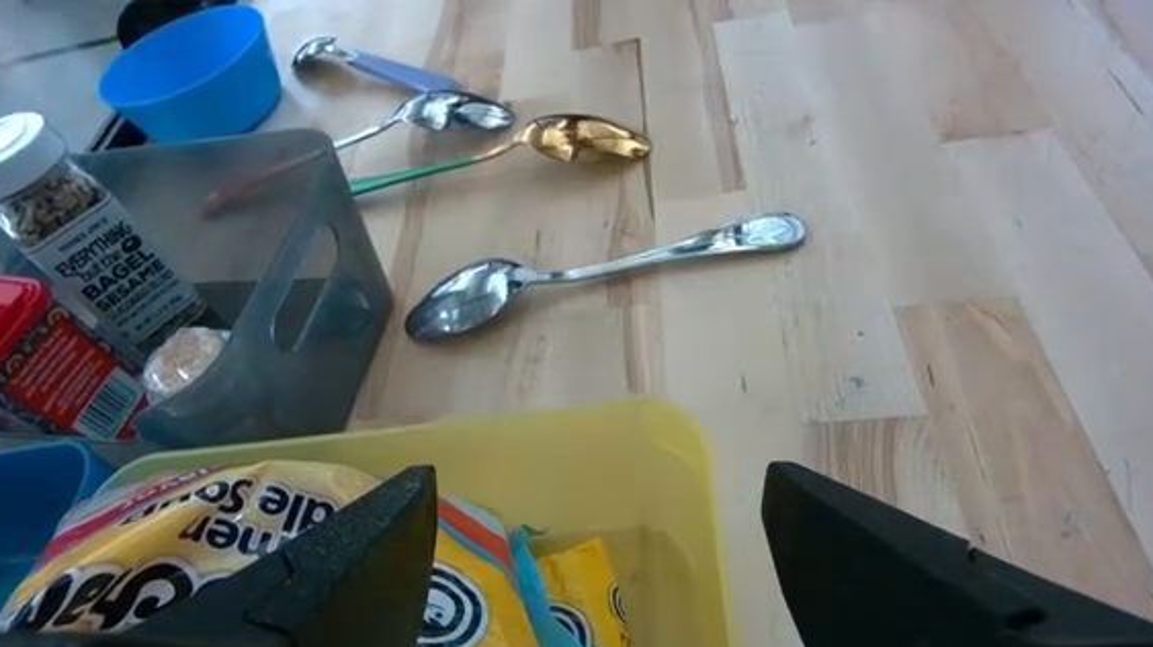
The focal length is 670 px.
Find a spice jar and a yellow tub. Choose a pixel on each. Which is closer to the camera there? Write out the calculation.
Spice jar: pixel (7, 166), depth ≈ 23.7 cm
Yellow tub: pixel (592, 469), depth ≈ 20.0 cm
Compare the depths: 20.0 < 23.7
Closer: yellow tub
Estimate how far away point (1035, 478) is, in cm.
20.3
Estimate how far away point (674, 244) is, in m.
0.289
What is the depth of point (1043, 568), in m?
0.189
